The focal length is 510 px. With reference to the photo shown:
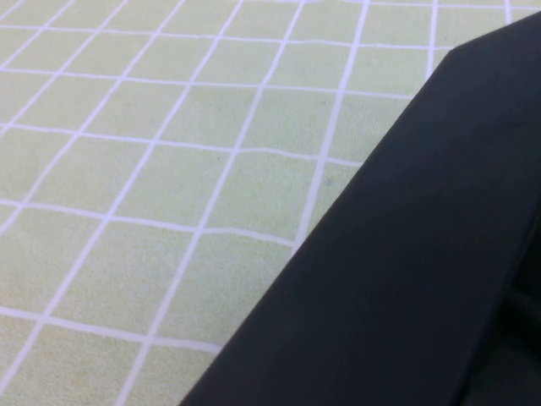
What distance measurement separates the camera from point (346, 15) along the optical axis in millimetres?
299

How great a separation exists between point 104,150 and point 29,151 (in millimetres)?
36

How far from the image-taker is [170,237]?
0.194 m

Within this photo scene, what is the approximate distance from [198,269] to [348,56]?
0.495 feet

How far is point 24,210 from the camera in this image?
21.1 cm

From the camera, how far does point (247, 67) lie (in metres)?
0.270

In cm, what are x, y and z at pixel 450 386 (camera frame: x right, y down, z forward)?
(2.6, 2.5, 7.3)

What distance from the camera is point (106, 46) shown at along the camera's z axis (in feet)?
0.973

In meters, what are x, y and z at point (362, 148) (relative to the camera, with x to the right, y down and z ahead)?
(0.041, -0.027, 0.220)

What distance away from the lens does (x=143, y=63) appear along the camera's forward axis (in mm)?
281

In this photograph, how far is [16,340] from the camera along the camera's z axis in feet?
0.558

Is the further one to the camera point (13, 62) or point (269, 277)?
point (13, 62)

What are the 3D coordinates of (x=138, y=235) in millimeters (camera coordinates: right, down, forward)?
(-49, 10, 196)

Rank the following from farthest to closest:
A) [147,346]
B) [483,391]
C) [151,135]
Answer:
[151,135]
[147,346]
[483,391]

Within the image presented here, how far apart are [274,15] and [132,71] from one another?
9.2 cm

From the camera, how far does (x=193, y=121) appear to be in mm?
242

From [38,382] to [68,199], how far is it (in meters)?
0.080

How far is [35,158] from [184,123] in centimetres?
6.9

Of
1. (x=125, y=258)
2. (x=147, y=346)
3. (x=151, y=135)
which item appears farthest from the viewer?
(x=151, y=135)

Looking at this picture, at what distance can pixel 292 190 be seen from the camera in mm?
205

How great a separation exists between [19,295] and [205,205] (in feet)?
0.243

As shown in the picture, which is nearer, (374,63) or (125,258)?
(125,258)

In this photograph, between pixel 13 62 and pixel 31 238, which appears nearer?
pixel 31 238
